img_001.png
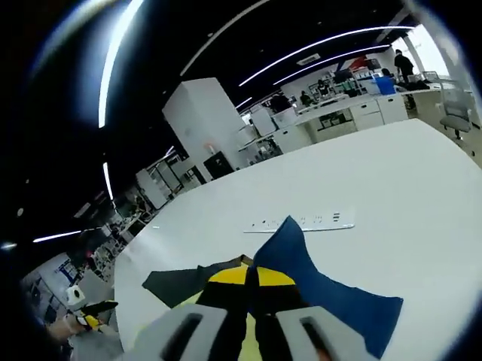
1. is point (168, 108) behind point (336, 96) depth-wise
no
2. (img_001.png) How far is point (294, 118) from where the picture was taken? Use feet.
6.8 ft
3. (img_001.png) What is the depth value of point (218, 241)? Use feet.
1.5 ft
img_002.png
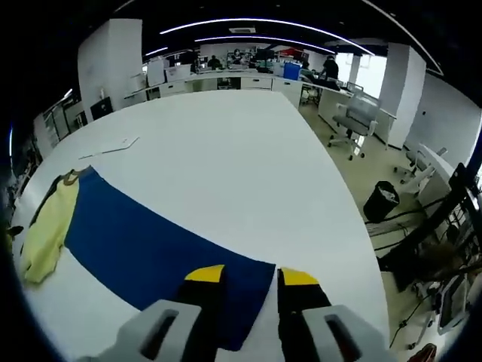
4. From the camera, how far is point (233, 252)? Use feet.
0.4 ft
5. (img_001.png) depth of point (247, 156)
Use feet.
9.7 ft
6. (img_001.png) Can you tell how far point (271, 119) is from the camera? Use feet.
6.9 ft
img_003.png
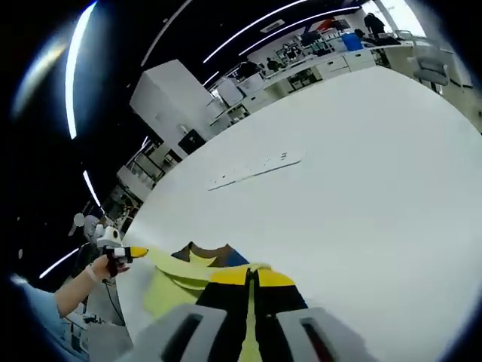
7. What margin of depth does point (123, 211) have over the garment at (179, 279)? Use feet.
13.2 ft
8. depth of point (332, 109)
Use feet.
1.1 ft
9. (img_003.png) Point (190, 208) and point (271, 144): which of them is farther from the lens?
point (190, 208)
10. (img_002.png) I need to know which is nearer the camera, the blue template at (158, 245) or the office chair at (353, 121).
the blue template
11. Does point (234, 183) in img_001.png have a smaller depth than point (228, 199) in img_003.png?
no
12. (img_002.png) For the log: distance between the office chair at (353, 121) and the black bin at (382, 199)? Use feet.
4.4 ft
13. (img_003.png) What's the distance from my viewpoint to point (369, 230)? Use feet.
0.4 ft
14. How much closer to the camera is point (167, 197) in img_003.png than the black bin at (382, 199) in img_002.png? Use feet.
0.5 ft
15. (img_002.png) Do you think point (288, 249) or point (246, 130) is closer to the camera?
point (288, 249)
